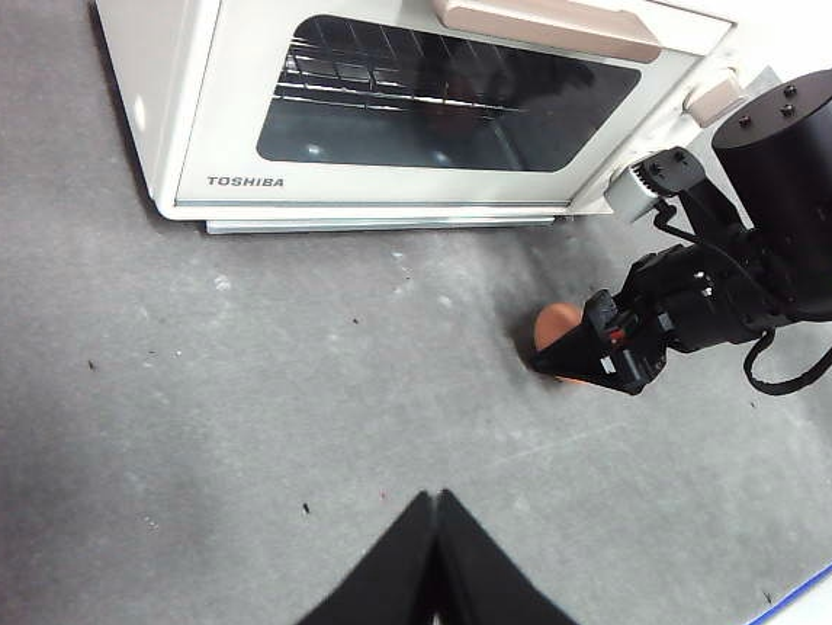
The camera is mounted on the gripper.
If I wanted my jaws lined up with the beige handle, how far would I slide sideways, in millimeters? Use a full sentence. Taken left-right from the claw, the beige handle is located 58 mm right.
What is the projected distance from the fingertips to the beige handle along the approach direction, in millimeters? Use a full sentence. Moving straight along its axis, the tool tip reaches the level of the beige handle after 222 mm.
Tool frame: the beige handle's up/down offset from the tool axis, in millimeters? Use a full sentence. For the arm to point straight at the beige handle, its up/down shift in the gripper's own frame is 103 mm up.
